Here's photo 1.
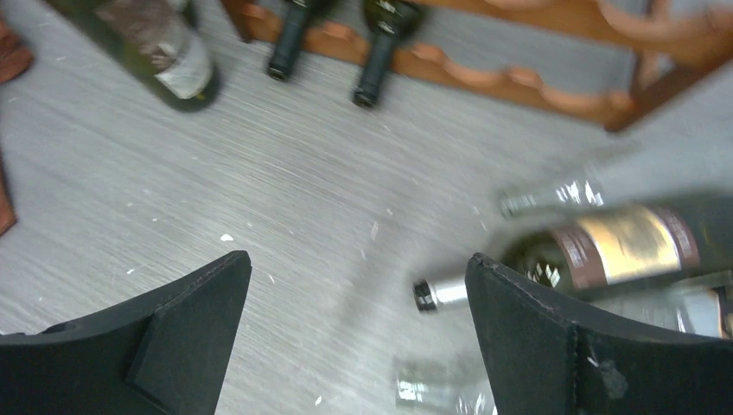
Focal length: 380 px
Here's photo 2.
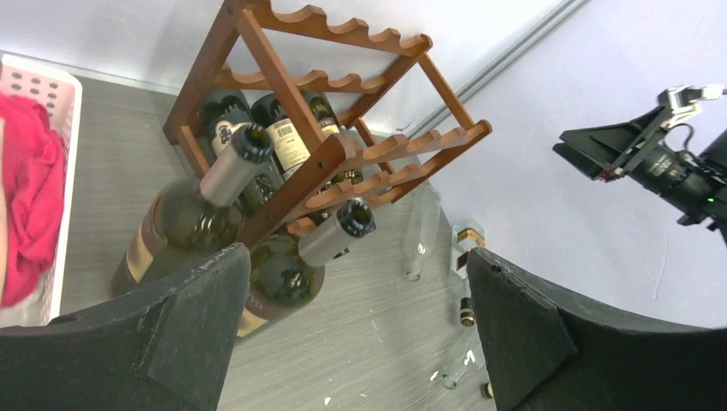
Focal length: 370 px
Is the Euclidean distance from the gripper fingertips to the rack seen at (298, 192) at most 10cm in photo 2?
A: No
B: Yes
A: No
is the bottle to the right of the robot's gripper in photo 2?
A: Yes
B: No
B: No
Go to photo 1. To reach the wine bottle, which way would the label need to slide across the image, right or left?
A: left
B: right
A: left
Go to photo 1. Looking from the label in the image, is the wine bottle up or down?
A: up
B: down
A: up
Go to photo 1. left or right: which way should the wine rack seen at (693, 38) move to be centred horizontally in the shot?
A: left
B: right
A: left
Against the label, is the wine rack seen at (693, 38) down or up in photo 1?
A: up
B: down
A: up
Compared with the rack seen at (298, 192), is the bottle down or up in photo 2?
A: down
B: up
A: down
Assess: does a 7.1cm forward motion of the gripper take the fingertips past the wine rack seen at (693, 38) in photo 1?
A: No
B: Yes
A: No
